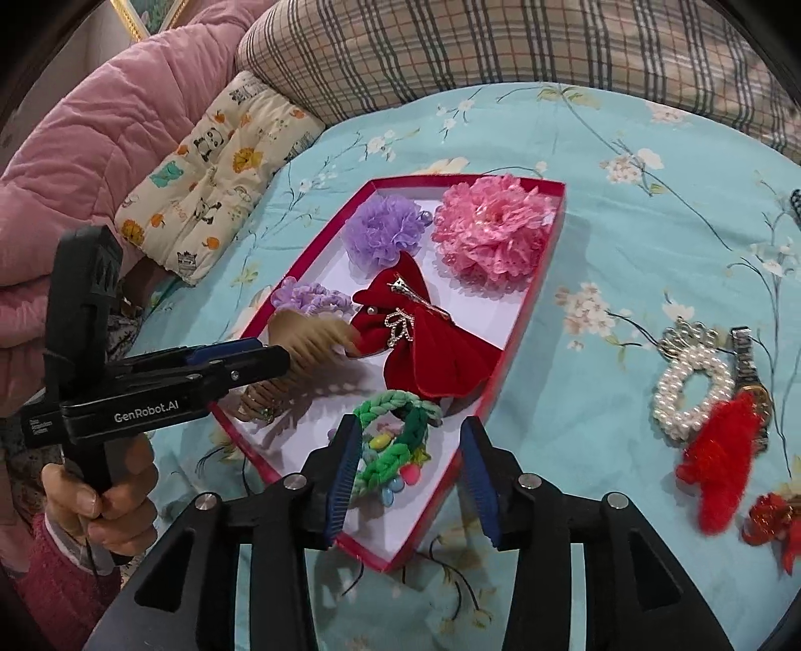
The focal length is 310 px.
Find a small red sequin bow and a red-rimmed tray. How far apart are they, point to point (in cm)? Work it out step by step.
Small red sequin bow: at (435, 360), depth ≈ 16.5 cm
Red-rimmed tray: at (382, 537), depth ≈ 14.5 cm
Offset in the image plane ≈ 10.1 cm
Depth offset = 16.5 − 14.5 = 2.0 cm
Straight-line distance = √(offset in the image plane² + depth offset²) = √(10.1² + 2.0²) = 10.3 cm
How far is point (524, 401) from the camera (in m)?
0.16
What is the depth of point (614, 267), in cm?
18.4
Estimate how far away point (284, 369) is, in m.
0.17
